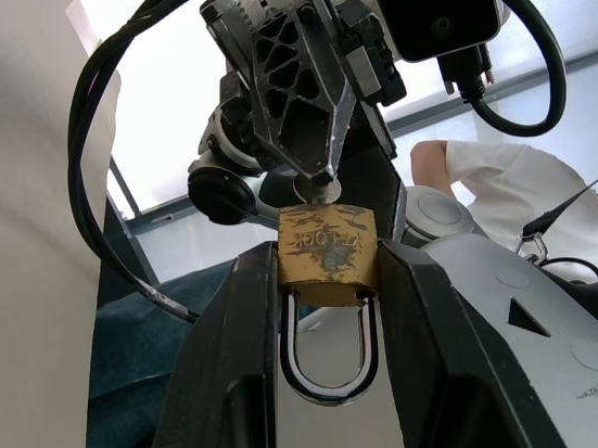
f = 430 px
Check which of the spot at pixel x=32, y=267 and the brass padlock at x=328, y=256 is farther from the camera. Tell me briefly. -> the spot at pixel x=32, y=267
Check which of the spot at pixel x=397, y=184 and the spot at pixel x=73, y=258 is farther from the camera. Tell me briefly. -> the spot at pixel x=73, y=258
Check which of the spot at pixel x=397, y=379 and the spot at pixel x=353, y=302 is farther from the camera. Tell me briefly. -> the spot at pixel x=353, y=302
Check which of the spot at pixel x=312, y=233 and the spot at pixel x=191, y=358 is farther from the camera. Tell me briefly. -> the spot at pixel x=312, y=233
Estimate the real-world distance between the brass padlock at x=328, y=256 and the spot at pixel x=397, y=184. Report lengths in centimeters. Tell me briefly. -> About 9.0 cm apart.
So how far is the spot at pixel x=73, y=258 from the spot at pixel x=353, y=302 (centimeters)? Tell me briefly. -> Approximately 23.7 cm.
